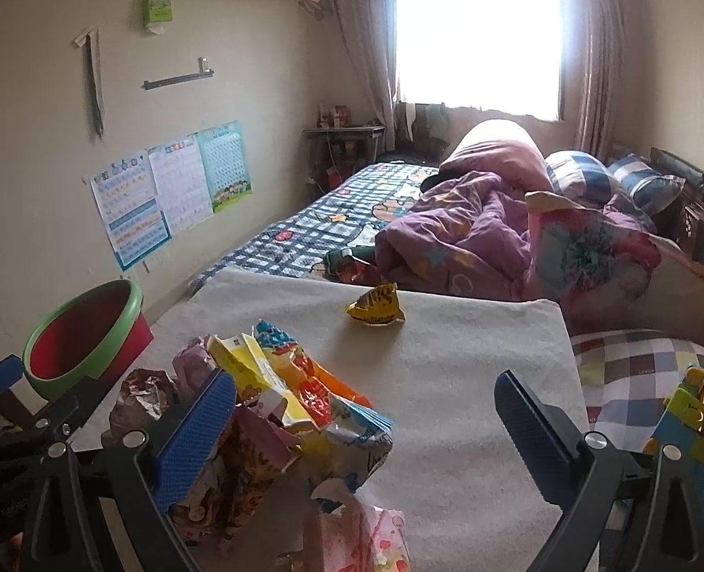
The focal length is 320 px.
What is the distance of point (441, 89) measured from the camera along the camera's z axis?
229.9 cm

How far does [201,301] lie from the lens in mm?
448

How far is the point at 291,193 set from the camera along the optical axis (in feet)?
8.96

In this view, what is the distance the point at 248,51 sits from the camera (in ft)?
5.86

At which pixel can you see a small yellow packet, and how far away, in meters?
[376,307], 0.369 meters

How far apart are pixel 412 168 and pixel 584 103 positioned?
1.58 m

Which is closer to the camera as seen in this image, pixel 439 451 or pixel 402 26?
pixel 439 451

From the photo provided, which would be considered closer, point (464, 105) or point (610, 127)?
point (610, 127)

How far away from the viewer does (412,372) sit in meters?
0.32

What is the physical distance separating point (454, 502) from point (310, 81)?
3.13 meters

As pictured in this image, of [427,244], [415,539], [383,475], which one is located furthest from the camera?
[427,244]

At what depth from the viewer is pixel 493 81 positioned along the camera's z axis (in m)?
2.06

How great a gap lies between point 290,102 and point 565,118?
2.33m

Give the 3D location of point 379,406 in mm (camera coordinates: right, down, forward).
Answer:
(25, 116, 291)

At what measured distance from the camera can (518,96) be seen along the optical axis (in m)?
2.03

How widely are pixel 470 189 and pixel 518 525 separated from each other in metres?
1.22

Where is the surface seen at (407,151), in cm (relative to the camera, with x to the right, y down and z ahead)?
(49.0, -121.1, 267.6)

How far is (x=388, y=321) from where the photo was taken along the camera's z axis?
381mm
